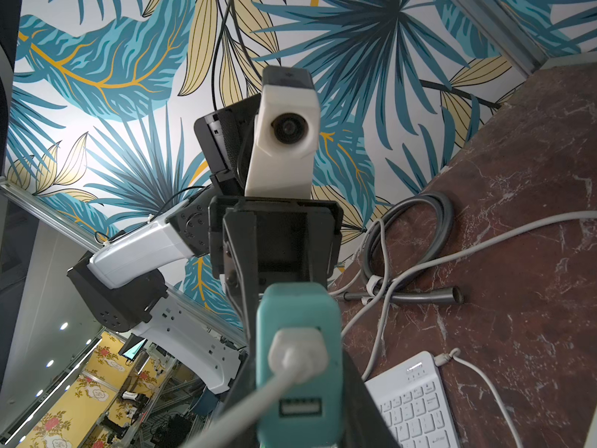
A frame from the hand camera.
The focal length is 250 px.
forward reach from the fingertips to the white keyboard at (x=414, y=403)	11.7 centimetres.
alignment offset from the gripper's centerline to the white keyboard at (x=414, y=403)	14.0 centimetres to the right, 22.9 centimetres down.
